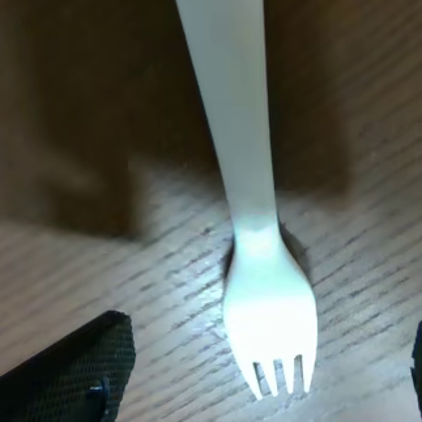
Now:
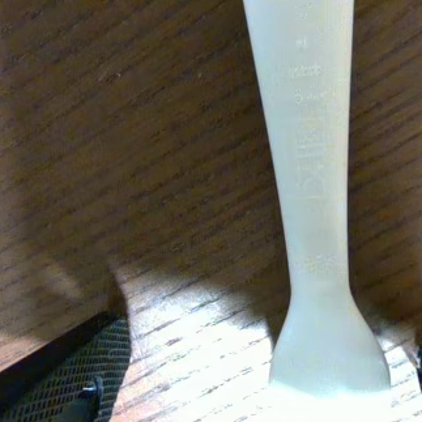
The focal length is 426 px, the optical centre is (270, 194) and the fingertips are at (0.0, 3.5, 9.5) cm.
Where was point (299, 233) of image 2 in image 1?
[237, 192]
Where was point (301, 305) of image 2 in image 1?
[243, 255]
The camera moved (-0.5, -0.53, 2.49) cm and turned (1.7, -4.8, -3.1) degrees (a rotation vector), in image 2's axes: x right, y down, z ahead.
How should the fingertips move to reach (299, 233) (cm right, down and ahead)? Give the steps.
Same point in image 1: (237, 192)
Lens distortion: small
Corrected for the turn = (237, 192) rotated by (-1.7, 4.8, 3.1) degrees = (273, 204)
Parallax in y = 204 − 233 = -29 px
Pixels from centre = 204 − 194 = 10 px
Depth = (focal length × move down − pixels from centre × move ahead) / parallax = (426 × (-0.53) − 10 × 2.49) / (-29) = (-225.78 − 24.9) / (-29) = -250.68 / (-29) = 8.6 cm
Right of the camera = (x − centre x) × depth / focal length = (299 − 270) × 8.6 / 426 = 0.6 cm
Down from the camera = (y − centre y) × depth / focal length = (233 − 194) × 8.6 / 426 = 0.8 cm
Offset = (right, down, depth) − fingertips = (0.6, 0.8, 8.6) − (0.0, 3.5, 9.5) = (0.6, -2.7, -0.9) cm
Would closing now pinch that exact spot? no
